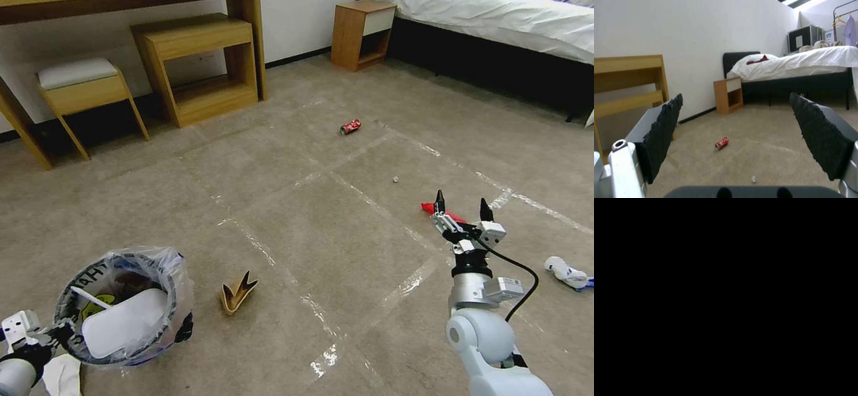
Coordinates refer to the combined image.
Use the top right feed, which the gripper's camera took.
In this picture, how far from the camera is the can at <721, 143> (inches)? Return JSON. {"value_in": 49.5}
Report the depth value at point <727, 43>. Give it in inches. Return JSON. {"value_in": 119.8}
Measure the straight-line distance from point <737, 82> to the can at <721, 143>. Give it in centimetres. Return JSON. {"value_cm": 135.8}
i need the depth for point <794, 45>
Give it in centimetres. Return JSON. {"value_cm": 530.7}
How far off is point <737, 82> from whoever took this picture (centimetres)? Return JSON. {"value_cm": 247.6}
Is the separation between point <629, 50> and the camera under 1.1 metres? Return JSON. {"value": false}
